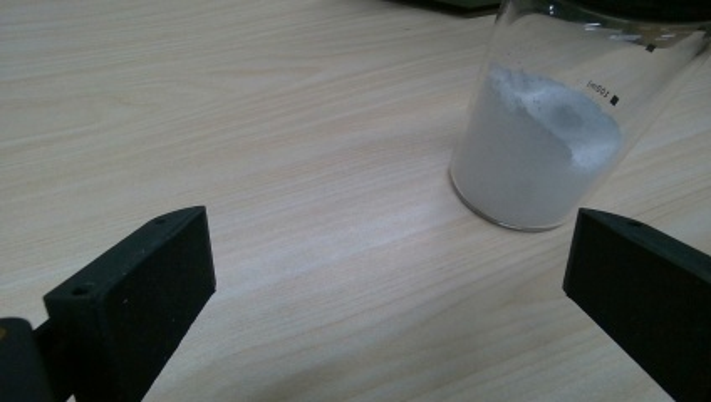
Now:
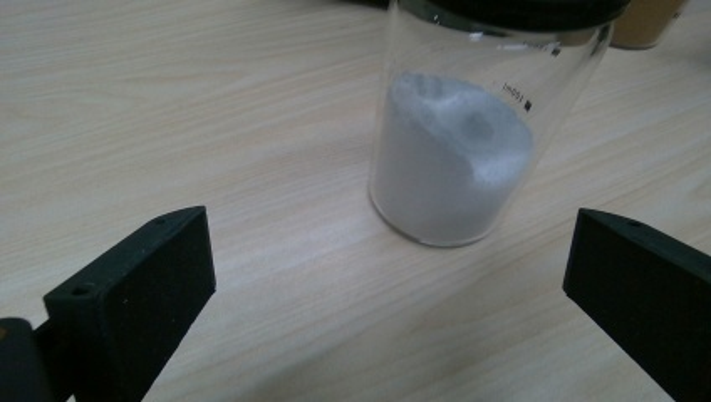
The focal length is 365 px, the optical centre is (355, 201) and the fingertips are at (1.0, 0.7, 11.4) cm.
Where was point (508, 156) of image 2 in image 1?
[598, 144]
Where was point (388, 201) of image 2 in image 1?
[472, 187]
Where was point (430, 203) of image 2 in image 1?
[513, 187]
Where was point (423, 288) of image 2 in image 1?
[499, 271]
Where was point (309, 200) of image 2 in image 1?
[392, 185]
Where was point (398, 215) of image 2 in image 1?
[482, 199]
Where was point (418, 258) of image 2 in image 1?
[499, 242]
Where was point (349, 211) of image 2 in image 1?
[432, 196]
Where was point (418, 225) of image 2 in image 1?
[503, 209]
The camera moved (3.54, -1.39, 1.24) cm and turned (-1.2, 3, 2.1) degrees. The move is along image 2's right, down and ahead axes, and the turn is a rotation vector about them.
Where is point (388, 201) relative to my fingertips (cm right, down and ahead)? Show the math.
In image 1: (472, 187)
Lens distortion: small
With the camera's turn undone = (472, 187) rotated by (1.2, -3, -2.1) degrees = (451, 176)
Disparity in x = 451 - 388 = 63 px
Pixels from centre = 451 - 355 = 96 px
Depth = (focal length × move right - pixels from centre × move ahead) / disparity = (365 × 3.54 - 96 × 1.24) / 63 = (1292.1 - 119.04) / 63 = 1173.06 / 63 = 18.6 cm
Right of the camera = (x - centre x) × depth / focal length = (388 - 355) × 18.6 / 365 = 1.7 cm
Down from the camera = (y - centre y) × depth / focal length = (201 - 201) × 18.6 / 365 = 0.0 cm
From the fingertips = (right, down, depth) - fingertips = (1.7, 0.0, 18.6) - (1.0, 0.7, 11.4) = (0.7, -0.7, 7.2) cm
Would the fingertips close on that exact spot? no
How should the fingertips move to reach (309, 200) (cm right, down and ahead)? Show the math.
In image 1: (392, 185)
Lens distortion: small
With the camera's turn undone = (392, 185) rotated by (1.2, -3, -2.1) degrees = (372, 176)
Disparity in x = 372 - 309 = 63 px
Pixels from centre = 372 - 355 = 17 px
Depth = (focal length × move right - pixels from centre × move ahead) / disparity = (365 × 3.54 - 17 × 1.24) / 63 = (1292.1 - 21.08) / 63 = 1271.02 / 63 = 20.2 cm
Right of the camera = (x - centre x) × depth / focal length = (309 - 355) × 20.2 / 365 = -2.5 cm
Down from the camera = (y - centre y) × depth / focal length = (200 - 201) × 20.2 / 365 = -0.1 cm
From the fingertips = (right, down, depth) - fingertips = (-2.5, -0.1, 20.2) - (1.0, 0.7, 11.4) = (-3.5, -0.8, 8.8) cm
Would the fingertips close on that exact spot? no
